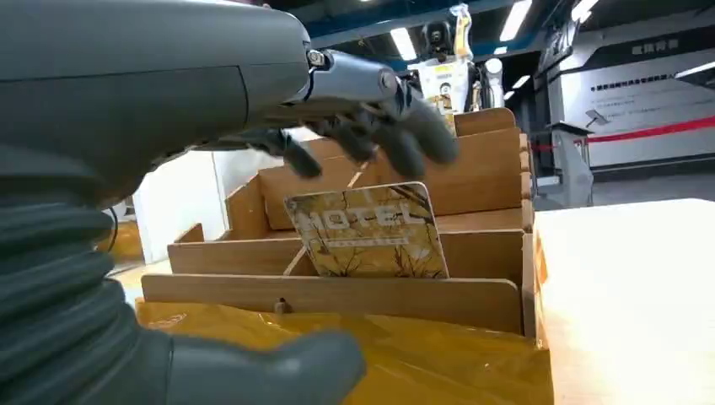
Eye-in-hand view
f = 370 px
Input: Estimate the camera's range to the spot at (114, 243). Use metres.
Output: 0.63 metres.
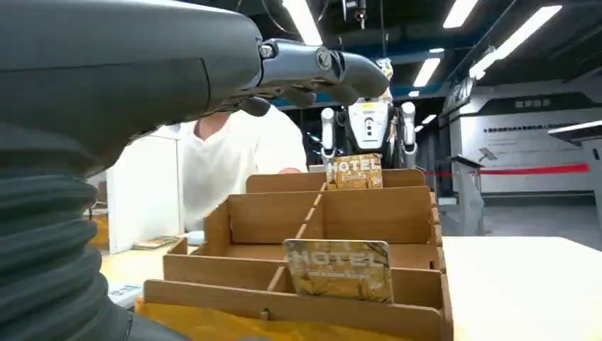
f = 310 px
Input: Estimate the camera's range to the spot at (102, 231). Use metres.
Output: 0.61 metres.
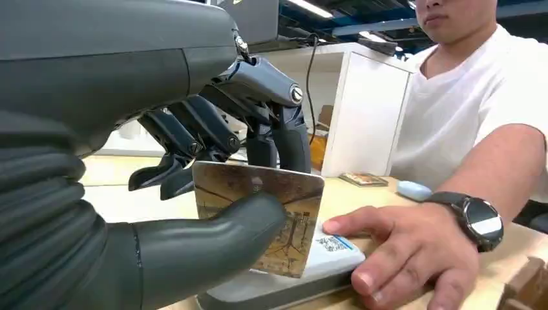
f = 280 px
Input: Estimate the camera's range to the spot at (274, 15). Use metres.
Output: 0.61 metres.
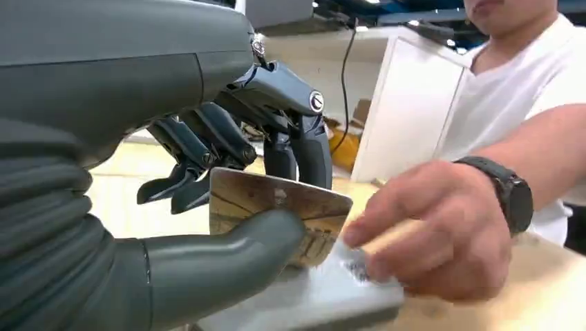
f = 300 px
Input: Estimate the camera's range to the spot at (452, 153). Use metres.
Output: 0.56 metres.
